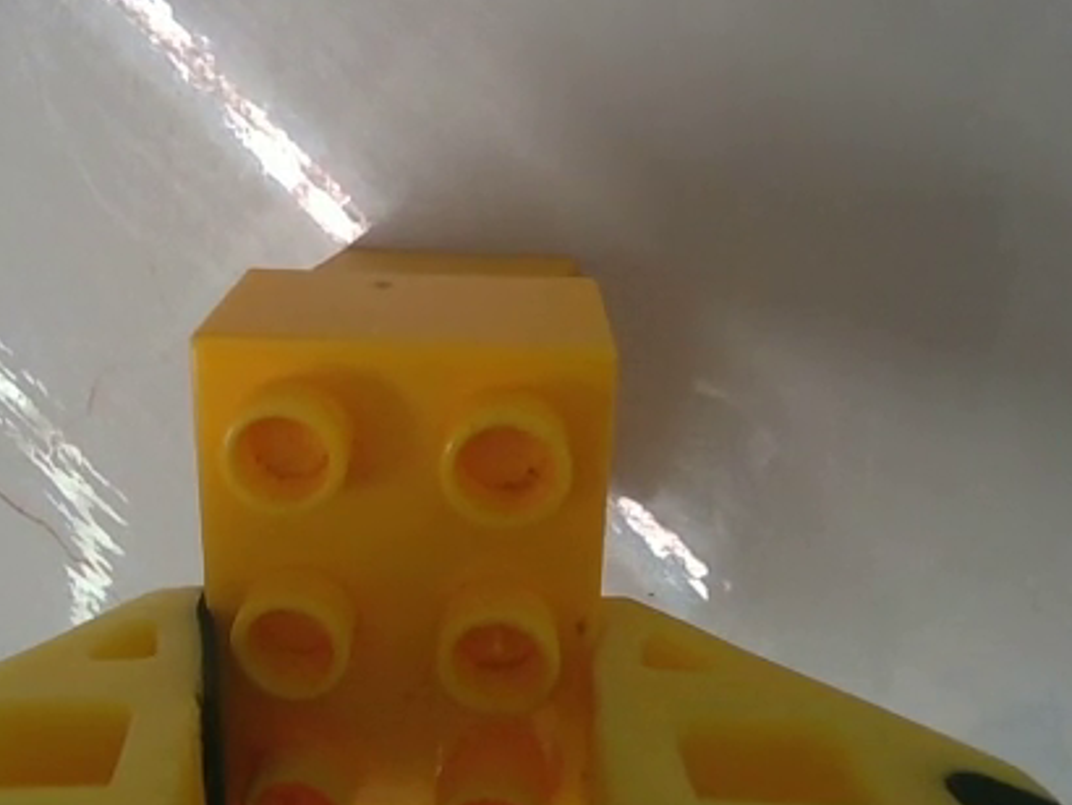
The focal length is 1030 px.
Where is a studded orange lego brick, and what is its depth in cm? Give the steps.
Location: (406, 427)
Edge pixels: (207, 584), (597, 584)
Apparent span = 597 - 207 = 390 px
Real span ≈ 3.0 cm
Depth = focal length · real span / apparent span = 1030 · 3.0 / 390 = 7.9 cm
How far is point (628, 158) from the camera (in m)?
0.122
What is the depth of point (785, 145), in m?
0.115
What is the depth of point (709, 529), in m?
0.132
